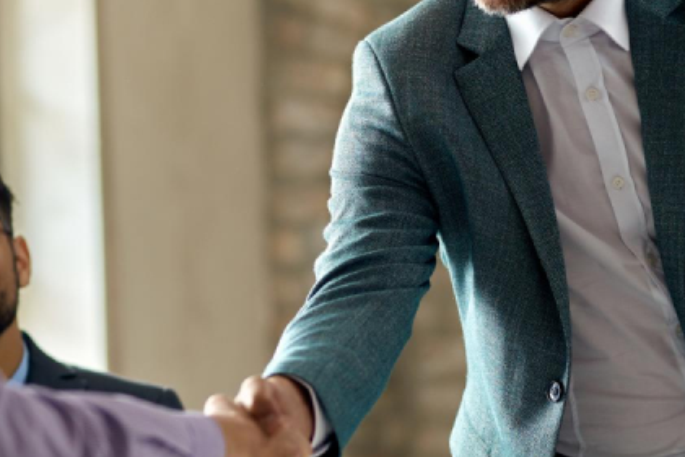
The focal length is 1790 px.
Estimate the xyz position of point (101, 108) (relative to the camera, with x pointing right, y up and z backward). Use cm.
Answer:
(-54, 27, -401)

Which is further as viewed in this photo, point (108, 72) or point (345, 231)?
point (108, 72)

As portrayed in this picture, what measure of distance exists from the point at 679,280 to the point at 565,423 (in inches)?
8.7

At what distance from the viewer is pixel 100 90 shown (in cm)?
401

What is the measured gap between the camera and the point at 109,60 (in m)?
4.06

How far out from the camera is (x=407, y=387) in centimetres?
482

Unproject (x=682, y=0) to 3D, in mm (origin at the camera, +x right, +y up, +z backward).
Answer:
(410, 275, -2169)

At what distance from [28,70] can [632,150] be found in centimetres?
228

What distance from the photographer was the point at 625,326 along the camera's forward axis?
81.9 inches

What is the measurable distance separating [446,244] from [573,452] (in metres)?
0.29

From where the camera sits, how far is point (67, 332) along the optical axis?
4029mm

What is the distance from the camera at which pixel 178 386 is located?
424 centimetres

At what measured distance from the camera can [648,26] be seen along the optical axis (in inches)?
83.9

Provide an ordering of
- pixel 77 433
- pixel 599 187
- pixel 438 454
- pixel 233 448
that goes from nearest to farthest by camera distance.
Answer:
1. pixel 77 433
2. pixel 233 448
3. pixel 599 187
4. pixel 438 454

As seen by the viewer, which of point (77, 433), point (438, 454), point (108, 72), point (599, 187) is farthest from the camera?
point (438, 454)

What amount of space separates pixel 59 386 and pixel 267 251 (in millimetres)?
2094

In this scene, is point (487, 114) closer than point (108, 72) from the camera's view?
Yes

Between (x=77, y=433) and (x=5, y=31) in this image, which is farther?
(x=5, y=31)

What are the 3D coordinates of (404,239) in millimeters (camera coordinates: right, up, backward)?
(73, -14, -2122)

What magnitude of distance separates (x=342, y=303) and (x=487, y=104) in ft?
0.96

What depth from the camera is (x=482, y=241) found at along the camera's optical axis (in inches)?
82.2

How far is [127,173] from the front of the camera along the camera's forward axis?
4.10m

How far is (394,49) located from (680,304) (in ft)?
1.55
